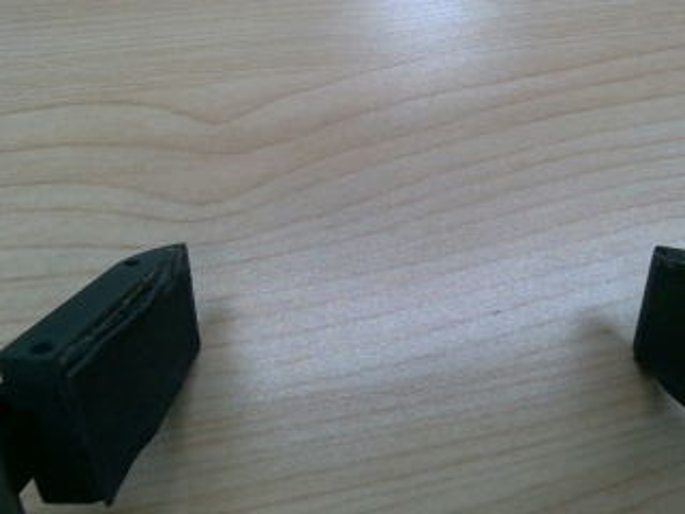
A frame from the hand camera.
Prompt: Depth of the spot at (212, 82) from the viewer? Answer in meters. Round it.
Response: 0.13 meters

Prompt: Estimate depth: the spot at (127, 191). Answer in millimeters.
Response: 116 millimeters

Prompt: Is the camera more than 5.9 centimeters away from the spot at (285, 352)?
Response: yes

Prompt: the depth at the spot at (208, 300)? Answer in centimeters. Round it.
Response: 10 centimeters

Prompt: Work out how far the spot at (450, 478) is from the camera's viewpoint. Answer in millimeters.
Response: 85 millimeters

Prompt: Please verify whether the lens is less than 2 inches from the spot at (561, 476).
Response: no

